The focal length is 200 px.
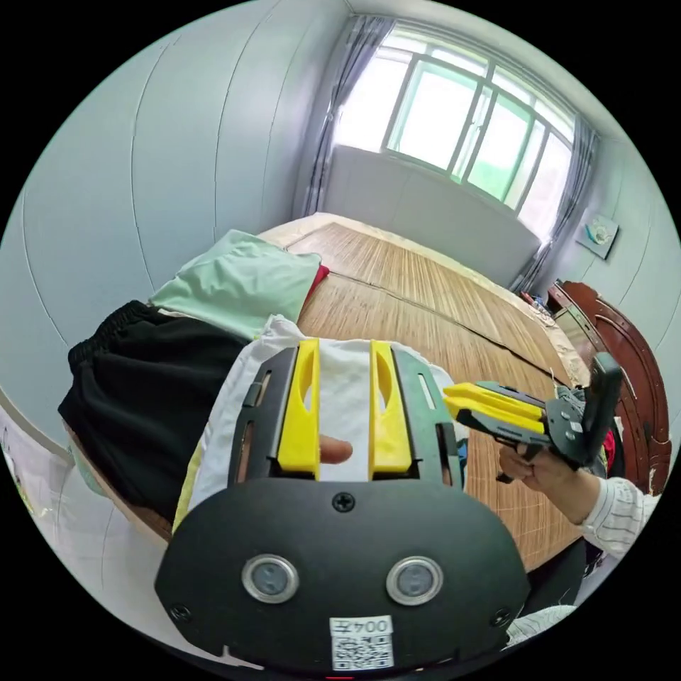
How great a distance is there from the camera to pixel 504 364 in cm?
68.3

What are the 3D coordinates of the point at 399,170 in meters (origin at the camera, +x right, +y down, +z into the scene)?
(0.709, -2.212, 1.870)

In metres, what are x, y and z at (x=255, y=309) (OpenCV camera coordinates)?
(-0.221, -0.097, 0.480)

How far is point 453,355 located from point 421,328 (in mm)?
147

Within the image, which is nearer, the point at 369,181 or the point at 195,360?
the point at 195,360

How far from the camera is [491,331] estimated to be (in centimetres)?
84.1

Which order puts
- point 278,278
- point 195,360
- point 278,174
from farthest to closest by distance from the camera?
point 278,174
point 278,278
point 195,360

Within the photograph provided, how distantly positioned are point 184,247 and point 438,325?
1726 mm

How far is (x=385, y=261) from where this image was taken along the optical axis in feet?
3.441

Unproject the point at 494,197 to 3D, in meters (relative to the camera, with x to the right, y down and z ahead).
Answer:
(1.953, -1.920, 1.673)

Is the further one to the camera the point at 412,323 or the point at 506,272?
the point at 506,272

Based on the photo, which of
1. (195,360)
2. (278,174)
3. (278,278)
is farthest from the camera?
(278,174)

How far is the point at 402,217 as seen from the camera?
89.38 inches

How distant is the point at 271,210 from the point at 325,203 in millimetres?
822

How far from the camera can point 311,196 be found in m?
2.322

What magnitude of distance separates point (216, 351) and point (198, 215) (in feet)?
4.979

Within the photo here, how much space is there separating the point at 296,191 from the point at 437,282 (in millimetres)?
2599

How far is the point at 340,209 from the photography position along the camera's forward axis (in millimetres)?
2430

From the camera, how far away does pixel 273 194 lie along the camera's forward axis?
1910mm

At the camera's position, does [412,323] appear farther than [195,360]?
Yes

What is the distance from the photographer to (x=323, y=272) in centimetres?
76.1

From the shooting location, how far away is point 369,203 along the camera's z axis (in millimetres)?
2283

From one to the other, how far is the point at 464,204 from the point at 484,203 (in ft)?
0.943
